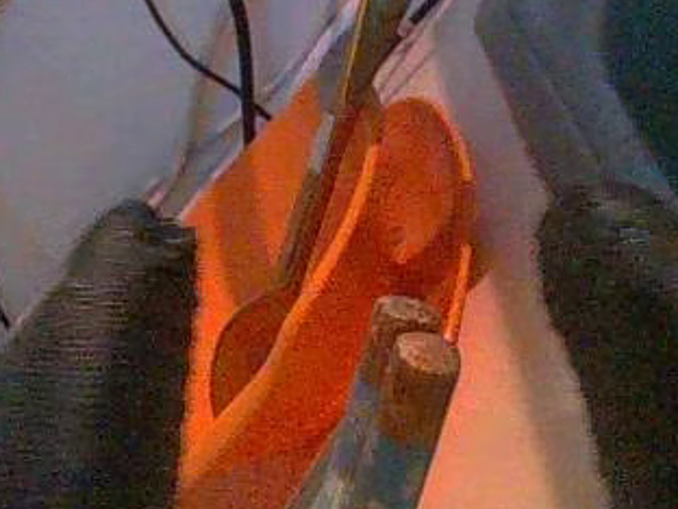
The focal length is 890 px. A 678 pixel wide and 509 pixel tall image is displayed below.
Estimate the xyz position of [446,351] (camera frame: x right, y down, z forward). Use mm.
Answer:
(13, 12, 110)

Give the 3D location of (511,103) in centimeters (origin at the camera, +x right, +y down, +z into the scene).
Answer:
(6.8, -5.9, 34.3)

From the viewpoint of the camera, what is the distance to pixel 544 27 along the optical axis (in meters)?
0.352

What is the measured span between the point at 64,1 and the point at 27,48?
3.7 cm

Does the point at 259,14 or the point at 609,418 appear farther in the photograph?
the point at 259,14

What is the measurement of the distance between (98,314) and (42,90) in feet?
1.452

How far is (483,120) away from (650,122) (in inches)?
3.07

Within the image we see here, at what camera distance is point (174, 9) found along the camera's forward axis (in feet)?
1.479

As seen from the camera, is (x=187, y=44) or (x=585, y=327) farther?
(x=187, y=44)

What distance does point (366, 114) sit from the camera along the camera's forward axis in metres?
0.297

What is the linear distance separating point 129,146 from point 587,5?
0.910ft

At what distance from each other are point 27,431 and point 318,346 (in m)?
0.209

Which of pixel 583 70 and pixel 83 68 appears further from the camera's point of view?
pixel 83 68

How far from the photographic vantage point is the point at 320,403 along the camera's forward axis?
294 mm

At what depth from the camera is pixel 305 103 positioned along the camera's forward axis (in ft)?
1.209

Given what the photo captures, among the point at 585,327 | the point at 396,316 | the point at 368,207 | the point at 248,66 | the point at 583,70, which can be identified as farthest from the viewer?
the point at 248,66

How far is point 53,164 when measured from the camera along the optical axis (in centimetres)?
51.0

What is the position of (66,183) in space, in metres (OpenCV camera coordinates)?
(-0.165, -0.042, 0.518)

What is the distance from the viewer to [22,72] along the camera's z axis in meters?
0.476

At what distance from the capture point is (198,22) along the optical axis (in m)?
0.455

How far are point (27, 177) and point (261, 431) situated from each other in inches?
12.14

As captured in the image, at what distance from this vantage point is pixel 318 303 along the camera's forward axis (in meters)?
0.250

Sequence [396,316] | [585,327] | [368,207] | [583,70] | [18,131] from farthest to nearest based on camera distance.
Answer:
1. [18,131]
2. [583,70]
3. [368,207]
4. [396,316]
5. [585,327]
